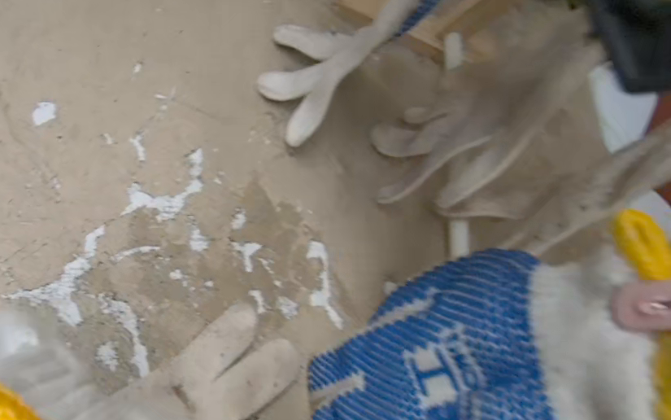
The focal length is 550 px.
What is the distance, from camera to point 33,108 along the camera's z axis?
1.010 ft

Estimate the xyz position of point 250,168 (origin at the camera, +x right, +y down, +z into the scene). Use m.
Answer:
(-0.061, -0.026, 0.391)

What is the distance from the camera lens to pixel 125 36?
1.200 feet

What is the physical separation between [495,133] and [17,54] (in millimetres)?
302

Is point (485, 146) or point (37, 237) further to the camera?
point (485, 146)

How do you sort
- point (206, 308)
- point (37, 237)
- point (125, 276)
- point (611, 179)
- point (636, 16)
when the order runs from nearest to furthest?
point (636, 16)
point (37, 237)
point (125, 276)
point (206, 308)
point (611, 179)

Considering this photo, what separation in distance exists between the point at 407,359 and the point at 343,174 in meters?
0.20

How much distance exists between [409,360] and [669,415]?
101 millimetres

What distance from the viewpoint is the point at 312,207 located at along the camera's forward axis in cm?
41.3

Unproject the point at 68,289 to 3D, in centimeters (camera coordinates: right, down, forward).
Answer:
(-15.0, 4.0, 28.2)

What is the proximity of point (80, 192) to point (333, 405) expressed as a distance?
18.7cm

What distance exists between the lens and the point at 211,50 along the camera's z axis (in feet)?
1.33

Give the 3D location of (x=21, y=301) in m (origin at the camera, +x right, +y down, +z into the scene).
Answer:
(-0.169, 0.044, 0.264)

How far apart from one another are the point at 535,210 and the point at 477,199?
40 mm

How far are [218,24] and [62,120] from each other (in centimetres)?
14.5

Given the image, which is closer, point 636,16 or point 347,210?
point 636,16

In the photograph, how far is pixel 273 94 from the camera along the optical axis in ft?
1.37

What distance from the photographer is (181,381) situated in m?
0.30

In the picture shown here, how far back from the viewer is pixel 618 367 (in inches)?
7.62

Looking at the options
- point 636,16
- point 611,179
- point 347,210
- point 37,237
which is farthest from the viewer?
point 347,210

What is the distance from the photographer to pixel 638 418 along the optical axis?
184 millimetres

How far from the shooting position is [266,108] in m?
0.42

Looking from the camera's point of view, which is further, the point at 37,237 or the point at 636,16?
the point at 37,237
